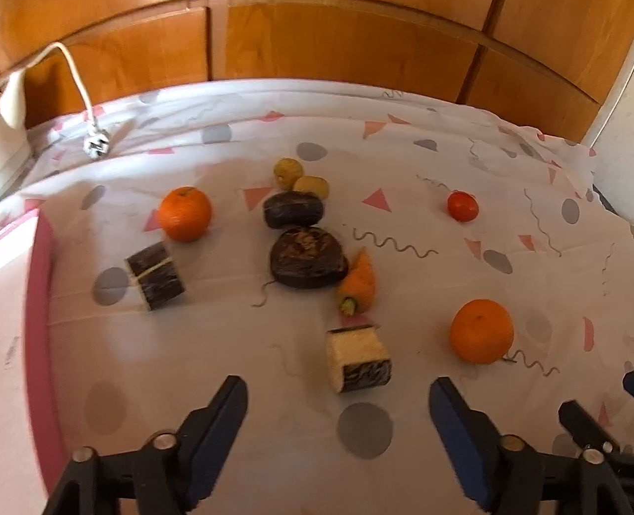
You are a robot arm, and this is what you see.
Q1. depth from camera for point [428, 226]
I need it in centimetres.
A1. 24.9

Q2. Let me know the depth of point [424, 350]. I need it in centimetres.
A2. 17.2

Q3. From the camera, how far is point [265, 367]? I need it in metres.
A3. 0.154

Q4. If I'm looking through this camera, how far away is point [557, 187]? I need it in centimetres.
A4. 35.0

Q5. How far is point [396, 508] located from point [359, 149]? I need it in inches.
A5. 12.1

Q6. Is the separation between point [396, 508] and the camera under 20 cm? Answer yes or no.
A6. Yes.

